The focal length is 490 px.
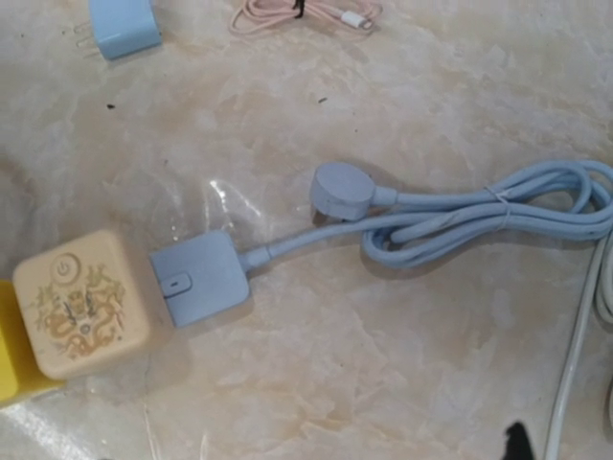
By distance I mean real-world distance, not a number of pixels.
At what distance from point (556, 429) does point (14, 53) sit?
459mm

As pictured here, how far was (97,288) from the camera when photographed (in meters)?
0.204

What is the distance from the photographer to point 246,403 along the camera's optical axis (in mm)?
279

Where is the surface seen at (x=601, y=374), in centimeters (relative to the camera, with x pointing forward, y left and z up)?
(29.4, -20.3, -9.8)

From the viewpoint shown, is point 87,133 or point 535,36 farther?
point 535,36

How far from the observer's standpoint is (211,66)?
1.064 ft

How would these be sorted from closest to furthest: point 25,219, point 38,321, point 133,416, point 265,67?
point 38,321, point 133,416, point 25,219, point 265,67

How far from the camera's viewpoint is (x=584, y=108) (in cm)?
33.6

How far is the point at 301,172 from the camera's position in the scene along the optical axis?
311 mm

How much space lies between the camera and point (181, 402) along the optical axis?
277 mm

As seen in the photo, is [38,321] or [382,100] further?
[382,100]

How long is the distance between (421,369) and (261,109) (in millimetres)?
196

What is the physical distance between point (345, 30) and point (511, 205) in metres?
0.170

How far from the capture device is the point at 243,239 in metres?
0.300

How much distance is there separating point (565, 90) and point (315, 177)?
217 mm

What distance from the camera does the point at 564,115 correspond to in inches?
13.12

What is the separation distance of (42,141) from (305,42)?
194 mm

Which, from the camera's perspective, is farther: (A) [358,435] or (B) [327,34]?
(B) [327,34]

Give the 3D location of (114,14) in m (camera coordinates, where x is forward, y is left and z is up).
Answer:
(0.301, 0.126, 0.145)

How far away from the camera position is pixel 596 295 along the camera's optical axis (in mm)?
301

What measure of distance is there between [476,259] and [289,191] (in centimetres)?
12.8

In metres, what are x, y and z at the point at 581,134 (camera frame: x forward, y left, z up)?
(0.331, -0.209, 0.071)

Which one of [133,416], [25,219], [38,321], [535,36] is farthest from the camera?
[535,36]
